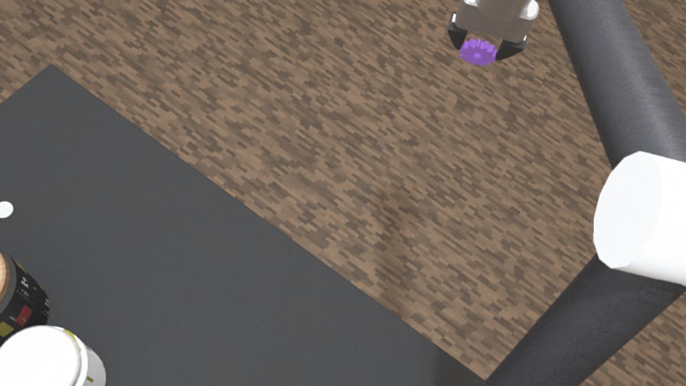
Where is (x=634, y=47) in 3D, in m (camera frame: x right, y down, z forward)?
(0.170, -0.085, 0.355)

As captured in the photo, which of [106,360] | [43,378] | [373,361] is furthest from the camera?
[373,361]

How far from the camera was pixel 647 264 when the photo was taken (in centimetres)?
27.1

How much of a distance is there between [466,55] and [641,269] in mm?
552

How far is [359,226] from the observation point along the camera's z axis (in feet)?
5.861

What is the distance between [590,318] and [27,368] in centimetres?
46.3

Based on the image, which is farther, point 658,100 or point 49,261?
point 49,261

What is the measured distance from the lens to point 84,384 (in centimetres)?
55.5

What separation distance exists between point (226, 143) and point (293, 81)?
0.314m

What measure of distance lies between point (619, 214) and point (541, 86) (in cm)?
195.1

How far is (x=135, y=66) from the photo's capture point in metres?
1.884

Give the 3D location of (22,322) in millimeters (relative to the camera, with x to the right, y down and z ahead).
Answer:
(-313, 127, 593)

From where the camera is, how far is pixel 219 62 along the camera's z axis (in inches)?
76.39

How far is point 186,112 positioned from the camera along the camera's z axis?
184.6 centimetres

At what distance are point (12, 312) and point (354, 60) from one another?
1.610 meters

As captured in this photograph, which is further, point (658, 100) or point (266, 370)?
point (266, 370)

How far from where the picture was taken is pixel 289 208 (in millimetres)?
1772

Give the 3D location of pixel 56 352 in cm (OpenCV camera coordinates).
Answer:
(-25.4, 14.1, 53.7)

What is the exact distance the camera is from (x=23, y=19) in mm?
1885

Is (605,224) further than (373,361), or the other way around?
(373,361)

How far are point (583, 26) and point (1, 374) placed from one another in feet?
1.756

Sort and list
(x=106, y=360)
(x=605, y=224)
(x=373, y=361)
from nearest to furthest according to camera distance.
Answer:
(x=605, y=224), (x=106, y=360), (x=373, y=361)

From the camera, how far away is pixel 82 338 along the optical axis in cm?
65.6
